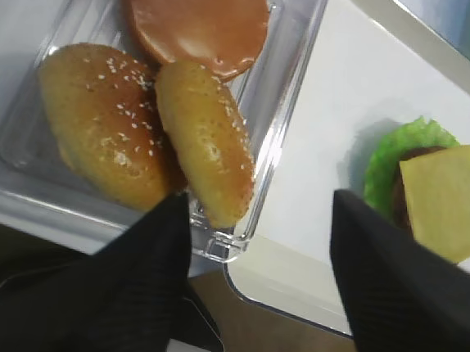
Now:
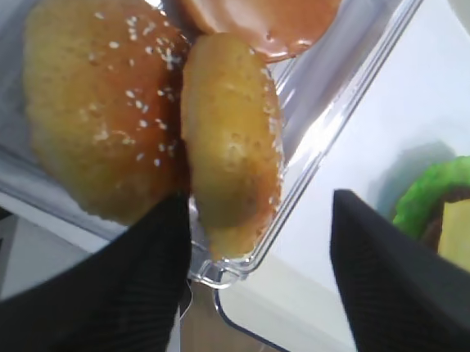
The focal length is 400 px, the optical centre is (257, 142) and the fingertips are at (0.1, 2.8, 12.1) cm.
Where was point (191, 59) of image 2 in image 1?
[158, 79]
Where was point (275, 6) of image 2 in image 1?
[217, 36]
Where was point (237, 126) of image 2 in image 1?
[201, 113]
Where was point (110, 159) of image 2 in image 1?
[116, 152]
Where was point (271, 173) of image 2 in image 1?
[237, 146]
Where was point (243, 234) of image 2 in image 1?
[229, 198]
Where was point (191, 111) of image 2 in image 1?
[166, 111]
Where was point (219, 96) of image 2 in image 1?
[183, 96]
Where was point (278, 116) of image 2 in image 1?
[233, 106]
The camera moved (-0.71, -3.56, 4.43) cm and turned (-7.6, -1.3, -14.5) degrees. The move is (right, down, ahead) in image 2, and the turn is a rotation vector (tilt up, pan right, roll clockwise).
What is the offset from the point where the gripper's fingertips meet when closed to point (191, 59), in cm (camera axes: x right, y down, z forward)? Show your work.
In image 1: (158, 79)
Lens distortion: small
Without the rotation = (158, 79) rotated by (7.6, 1.3, 14.5) degrees = (191, 1)
Disparity in y = 1 - 59 = -58 px
Pixels from centre = 1 - 142 = -141 px
Depth = (focal length * move down - pixels from centre * move ahead) / disparity = (400 * (-3.56) - (-141) * 4.43) / (-58) = (-1424 - (-624.63)) / (-58) = -799.37 / (-58) = 13.8 cm
Right of the camera = (x - centre x) * depth / focal length = (191 - 257) * 13.8 / 400 = -2.3 cm
Down from the camera = (y - centre y) * depth / focal length = (59 - 142) * 13.8 / 400 = -2.9 cm
From the fingertips = (right, down, depth) - fingertips = (-2.3, -2.9, 13.8) - (0.1, 2.8, 12.1) = (-2.4, -5.7, 1.7) cm
Would the fingertips close on that exact spot? no
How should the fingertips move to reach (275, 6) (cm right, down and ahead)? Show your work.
In image 1: (217, 36)
Lens distortion: small
Without the rotation = (217, 36) rotated by (7.6, 1.3, 14.5) degrees = (260, -28)
Disparity in y = -28 - 6 = -34 px
Pixels from centre = -28 - 142 = -170 px
Depth = (focal length * move down - pixels from centre * move ahead) / disparity = (400 * (-3.56) - (-170) * 4.43) / (-34) = (-1424 - (-753.1)) / (-34) = -670.9 / (-34) = 19.7 cm
Right of the camera = (x - centre x) * depth / focal length = (275 - 257) * 19.7 / 400 = 0.9 cm
Down from the camera = (y - centre y) * depth / focal length = (6 - 142) * 19.7 / 400 = -6.7 cm
From the fingertips = (right, down, depth) - fingertips = (0.9, -6.7, 19.7) - (0.1, 2.8, 12.1) = (0.8, -9.5, 7.6) cm
Would the fingertips close on that exact spot? no
